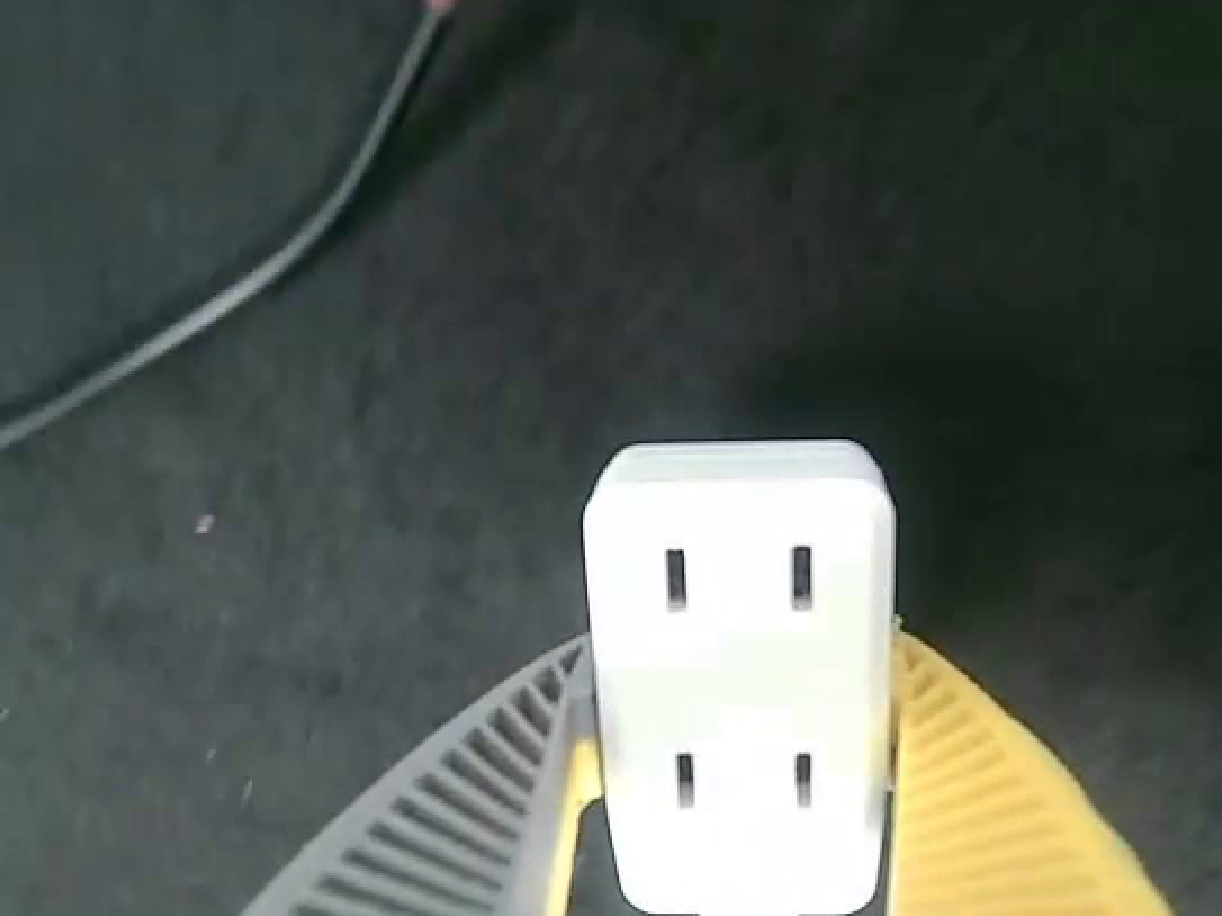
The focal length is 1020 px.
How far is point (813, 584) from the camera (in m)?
0.102
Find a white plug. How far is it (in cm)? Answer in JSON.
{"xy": [737, 557], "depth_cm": 10.2}
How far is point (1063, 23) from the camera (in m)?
0.106
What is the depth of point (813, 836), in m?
0.112
